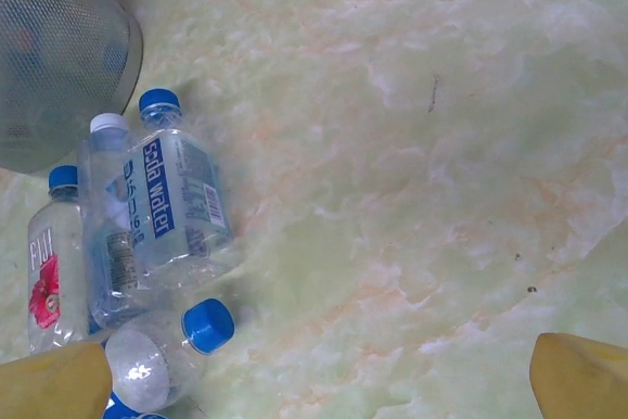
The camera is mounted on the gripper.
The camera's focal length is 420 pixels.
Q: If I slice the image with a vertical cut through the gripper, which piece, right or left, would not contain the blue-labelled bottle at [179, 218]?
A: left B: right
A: B: right
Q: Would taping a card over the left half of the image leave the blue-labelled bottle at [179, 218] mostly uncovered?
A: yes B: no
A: B: no
